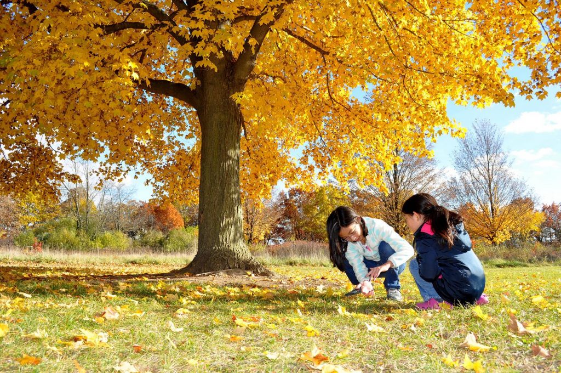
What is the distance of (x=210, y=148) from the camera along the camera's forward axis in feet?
25.0

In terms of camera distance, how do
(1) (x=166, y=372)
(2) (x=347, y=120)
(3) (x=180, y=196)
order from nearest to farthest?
(1) (x=166, y=372) < (2) (x=347, y=120) < (3) (x=180, y=196)

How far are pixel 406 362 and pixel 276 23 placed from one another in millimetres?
5671

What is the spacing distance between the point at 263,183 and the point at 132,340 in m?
10.5

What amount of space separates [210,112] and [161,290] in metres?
4.04

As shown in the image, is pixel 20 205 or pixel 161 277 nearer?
pixel 161 277

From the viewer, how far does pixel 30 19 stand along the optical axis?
24.4 ft

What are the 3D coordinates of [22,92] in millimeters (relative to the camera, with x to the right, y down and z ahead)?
(-4528, -1641, 6617)

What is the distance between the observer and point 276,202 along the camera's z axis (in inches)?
1462

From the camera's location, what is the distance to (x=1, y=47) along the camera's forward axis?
25.3ft

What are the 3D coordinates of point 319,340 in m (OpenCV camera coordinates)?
(0.27, 1.06, 2.59)

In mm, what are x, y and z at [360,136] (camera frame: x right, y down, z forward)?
(2249, -1389, 10555)

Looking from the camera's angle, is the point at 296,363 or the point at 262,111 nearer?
the point at 296,363

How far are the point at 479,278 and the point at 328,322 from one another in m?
1.42

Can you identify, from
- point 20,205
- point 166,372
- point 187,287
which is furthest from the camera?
point 20,205

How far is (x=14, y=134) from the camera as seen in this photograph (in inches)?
360

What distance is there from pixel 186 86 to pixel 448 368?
7663mm

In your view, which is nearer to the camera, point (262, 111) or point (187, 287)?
point (187, 287)

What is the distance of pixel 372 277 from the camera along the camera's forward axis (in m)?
3.80

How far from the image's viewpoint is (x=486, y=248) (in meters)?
20.1

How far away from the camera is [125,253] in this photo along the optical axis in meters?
20.3

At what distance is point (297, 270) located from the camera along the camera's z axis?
37.3 ft

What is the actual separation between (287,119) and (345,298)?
759 centimetres
